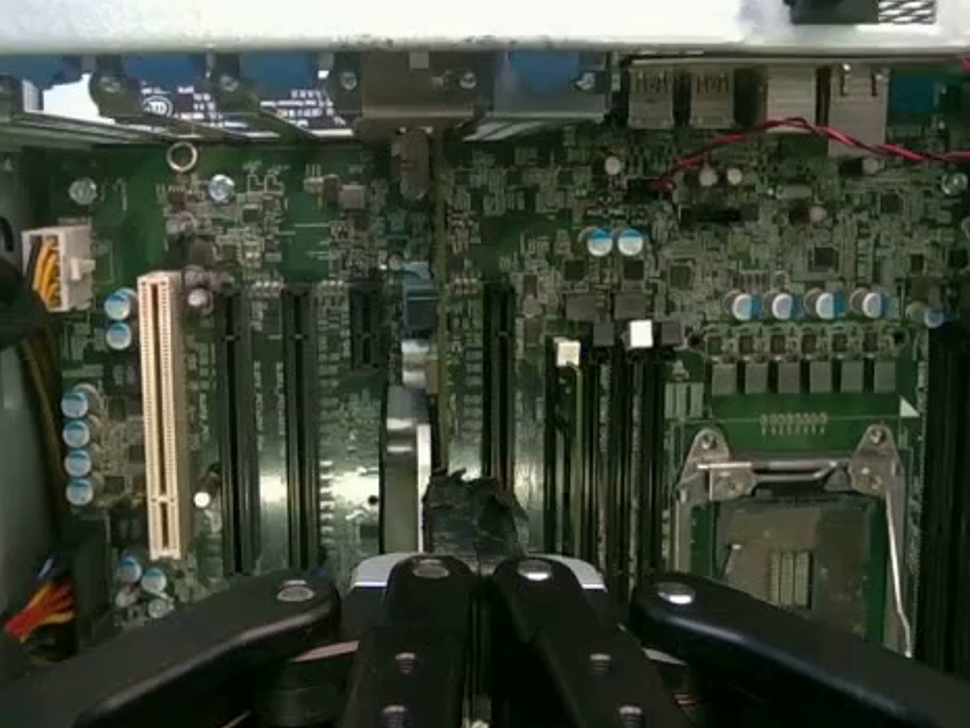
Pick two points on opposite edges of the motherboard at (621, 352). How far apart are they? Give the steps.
Real span ≈ 27.5 cm
Edge pixels: (63, 345), (931, 357)
Apparent span = √((931 - 63)² + (357 - 345)²) = 868 px
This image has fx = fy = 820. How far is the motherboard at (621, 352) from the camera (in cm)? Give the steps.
Depth = focal length · real span / apparent span = 820 · 27.5 / 868 = 26.0 cm
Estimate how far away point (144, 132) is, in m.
0.208
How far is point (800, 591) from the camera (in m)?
0.266
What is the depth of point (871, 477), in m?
0.261
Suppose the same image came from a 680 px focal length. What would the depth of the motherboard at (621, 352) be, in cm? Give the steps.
Depth = focal length · real span / apparent span = 680 · 27.5 / 868 = 21.5 cm
